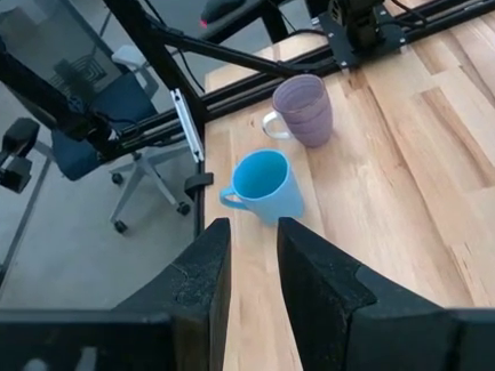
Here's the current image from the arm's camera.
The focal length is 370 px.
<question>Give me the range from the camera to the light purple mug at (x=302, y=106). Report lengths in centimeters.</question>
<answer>60.3</answer>
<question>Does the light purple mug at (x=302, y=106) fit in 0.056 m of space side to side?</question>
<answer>No.</answer>
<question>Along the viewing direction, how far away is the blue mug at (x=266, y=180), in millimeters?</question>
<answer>567</answer>
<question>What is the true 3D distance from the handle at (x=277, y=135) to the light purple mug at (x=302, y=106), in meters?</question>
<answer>0.063</answer>
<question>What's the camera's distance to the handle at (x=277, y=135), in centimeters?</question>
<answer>62.9</answer>
